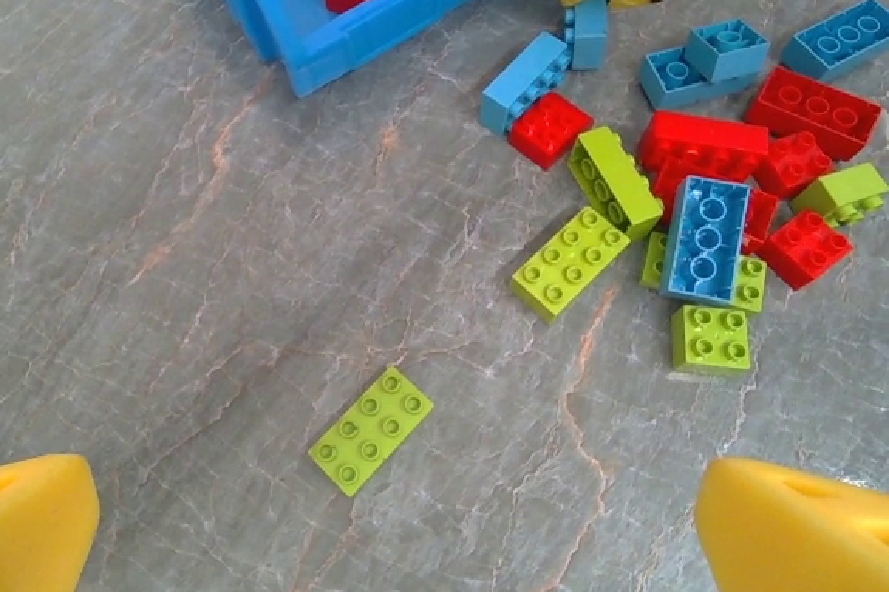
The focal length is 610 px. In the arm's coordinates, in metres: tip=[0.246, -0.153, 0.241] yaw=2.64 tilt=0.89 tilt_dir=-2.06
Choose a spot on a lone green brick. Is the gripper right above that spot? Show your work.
Lone green brick: pixel (373, 428)
Going straight down, the gripper lands at: (412, 525)
Gap right in the image: about -0.018 m
Gap up in the image: about 0.046 m
Image right, in the arm's axes = (cos(yaw), sin(yaw)) = (cos(2.64), sin(2.64)) = (-0.877, 0.481)
Image up, in the arm's axes = (-sin(yaw), cos(yaw)) = (-0.481, -0.877)
Move = gap right * image right + gap up * image up = -0.018 * (-0.877, 0.481) + 0.046 * (-0.481, -0.877) = (-0.006, -0.049) m
New position = tip + move = (0.246, -0.153) + (-0.006, -0.049) = (0.240, -0.202) m
Distance to move = sqrt((-0.006)^2 + (-0.049)^2) = 0.049 m
Lined up (within 0.02 m)? 0.049 >= 0.02, so no
